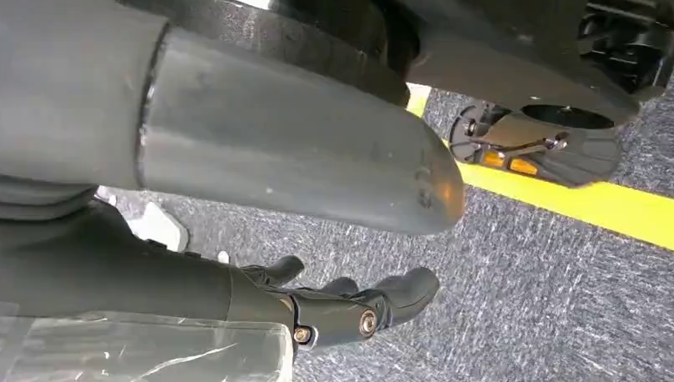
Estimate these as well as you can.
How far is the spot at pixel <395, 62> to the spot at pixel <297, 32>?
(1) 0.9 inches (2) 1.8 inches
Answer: 2
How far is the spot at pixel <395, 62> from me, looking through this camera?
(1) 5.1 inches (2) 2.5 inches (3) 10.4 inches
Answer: 1
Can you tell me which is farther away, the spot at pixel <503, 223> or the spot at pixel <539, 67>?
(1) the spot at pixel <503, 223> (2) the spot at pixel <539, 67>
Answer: 1
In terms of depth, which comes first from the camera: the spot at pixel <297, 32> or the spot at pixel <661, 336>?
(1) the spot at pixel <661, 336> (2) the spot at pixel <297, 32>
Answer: 2
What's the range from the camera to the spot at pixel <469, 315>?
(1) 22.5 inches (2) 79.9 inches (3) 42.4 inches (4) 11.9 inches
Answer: 1
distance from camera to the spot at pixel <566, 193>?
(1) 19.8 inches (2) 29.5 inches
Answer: 1
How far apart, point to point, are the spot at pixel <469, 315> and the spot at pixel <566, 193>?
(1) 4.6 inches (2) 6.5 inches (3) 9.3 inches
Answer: 3
